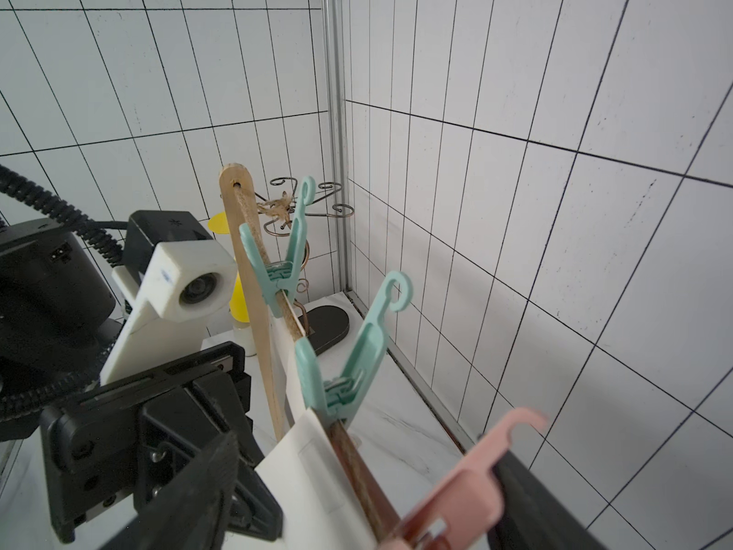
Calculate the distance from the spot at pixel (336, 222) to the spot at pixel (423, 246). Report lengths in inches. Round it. 14 in
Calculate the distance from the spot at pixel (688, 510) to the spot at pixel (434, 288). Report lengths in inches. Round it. 14 in
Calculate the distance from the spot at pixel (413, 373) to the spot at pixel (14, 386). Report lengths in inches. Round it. 23 in
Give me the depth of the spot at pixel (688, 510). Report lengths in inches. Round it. 11 in
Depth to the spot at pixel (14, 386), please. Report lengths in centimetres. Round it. 19 cm
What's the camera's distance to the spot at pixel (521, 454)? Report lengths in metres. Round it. 0.45 m
